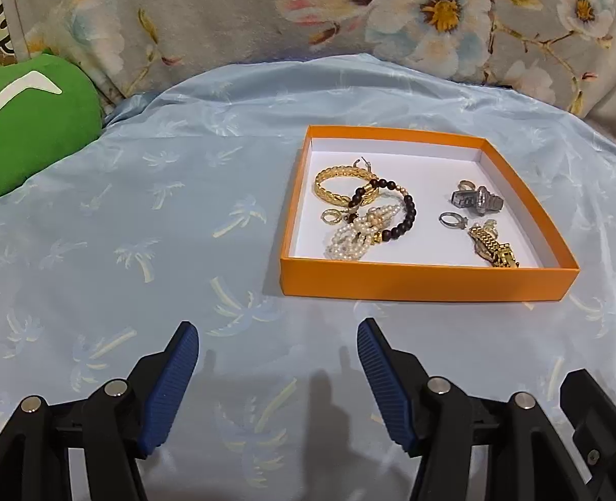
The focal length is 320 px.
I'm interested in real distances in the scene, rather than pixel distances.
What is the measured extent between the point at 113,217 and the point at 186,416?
0.683 ft

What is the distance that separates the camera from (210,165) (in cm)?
32.1

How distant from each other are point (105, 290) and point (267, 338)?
0.403ft

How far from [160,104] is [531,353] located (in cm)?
57.9

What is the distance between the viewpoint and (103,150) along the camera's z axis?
0.35 metres

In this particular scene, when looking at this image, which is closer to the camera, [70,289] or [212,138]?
[70,289]

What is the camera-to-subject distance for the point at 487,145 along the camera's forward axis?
0.29 m

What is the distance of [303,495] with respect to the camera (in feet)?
0.34

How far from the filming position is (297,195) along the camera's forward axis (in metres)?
0.23

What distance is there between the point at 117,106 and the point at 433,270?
0.60 m

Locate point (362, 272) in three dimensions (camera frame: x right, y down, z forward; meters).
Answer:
(0.030, 0.012, 0.168)

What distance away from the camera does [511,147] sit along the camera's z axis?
33.7 cm

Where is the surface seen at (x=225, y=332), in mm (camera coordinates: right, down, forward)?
(-45, 46, 168)

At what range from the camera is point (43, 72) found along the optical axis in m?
0.34

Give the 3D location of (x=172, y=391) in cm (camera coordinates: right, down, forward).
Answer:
(-3.9, 4.2, 8.1)

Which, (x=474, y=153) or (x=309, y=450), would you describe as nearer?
(x=309, y=450)

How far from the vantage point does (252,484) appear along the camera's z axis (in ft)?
0.35

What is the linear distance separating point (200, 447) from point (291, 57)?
516 mm

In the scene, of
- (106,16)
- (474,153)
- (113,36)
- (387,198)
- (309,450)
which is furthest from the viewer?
(113,36)

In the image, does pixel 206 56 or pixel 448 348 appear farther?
pixel 206 56

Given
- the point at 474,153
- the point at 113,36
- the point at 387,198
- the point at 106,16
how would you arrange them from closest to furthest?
1. the point at 387,198
2. the point at 474,153
3. the point at 106,16
4. the point at 113,36

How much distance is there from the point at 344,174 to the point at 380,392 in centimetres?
23.3

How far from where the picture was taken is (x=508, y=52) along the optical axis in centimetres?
38.5
